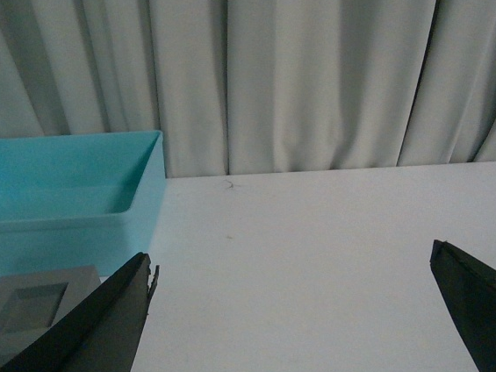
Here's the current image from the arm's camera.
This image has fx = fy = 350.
From the fingertips, the distance to the square-hole cube at pixel 29,309 comes to 33.4 cm.
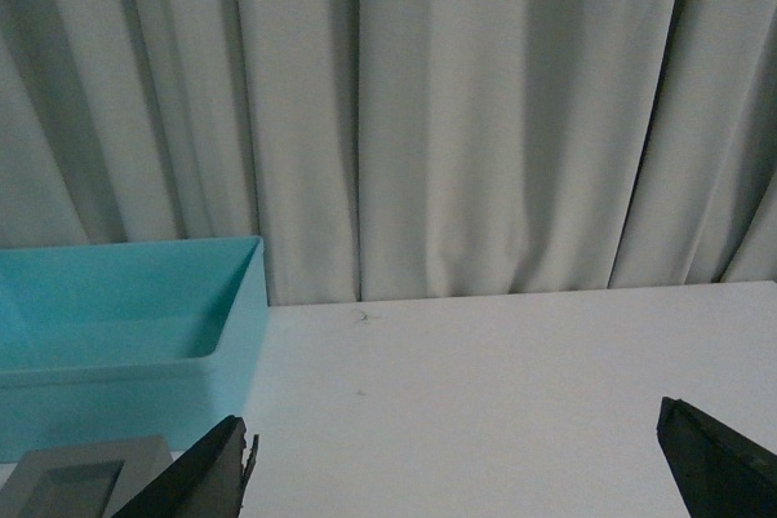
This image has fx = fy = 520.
From the fingertips, the distance to the square-hole cube at pixel 67,507 comes to 33.0 cm.
